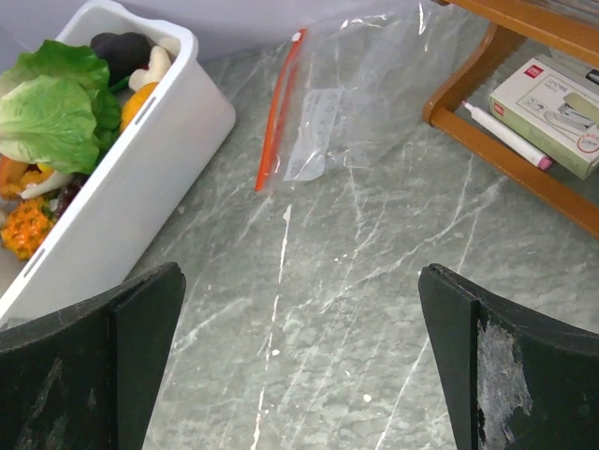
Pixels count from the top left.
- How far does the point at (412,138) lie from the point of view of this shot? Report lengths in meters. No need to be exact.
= 0.46
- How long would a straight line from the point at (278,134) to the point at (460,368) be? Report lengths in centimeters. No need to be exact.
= 48
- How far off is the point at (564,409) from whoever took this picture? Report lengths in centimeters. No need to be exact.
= 6
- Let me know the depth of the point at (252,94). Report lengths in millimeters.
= 609
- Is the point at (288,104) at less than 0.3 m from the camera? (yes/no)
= no
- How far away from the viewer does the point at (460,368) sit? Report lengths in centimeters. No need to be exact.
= 11
